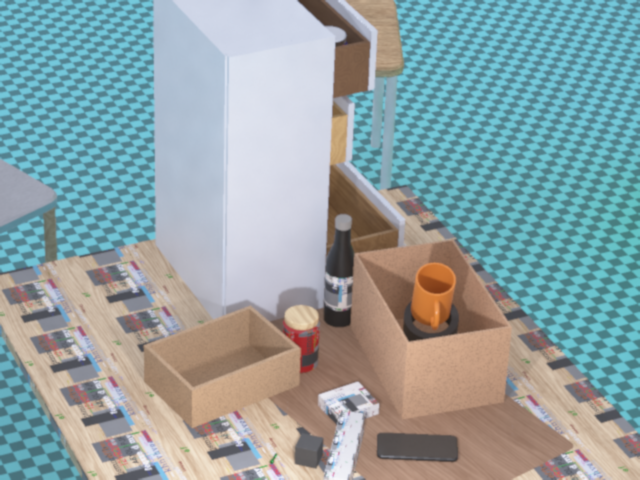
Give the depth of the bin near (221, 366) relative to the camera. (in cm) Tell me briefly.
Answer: About 385 cm.
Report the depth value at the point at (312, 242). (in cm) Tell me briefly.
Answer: Estimated at 393 cm.
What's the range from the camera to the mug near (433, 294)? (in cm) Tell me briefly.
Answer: It's about 374 cm away.
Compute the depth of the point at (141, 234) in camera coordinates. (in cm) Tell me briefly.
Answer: About 533 cm from the camera.
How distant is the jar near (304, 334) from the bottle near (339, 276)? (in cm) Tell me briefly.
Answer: Around 17 cm, point to point.
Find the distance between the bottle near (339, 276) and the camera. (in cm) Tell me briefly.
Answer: It's about 391 cm away.
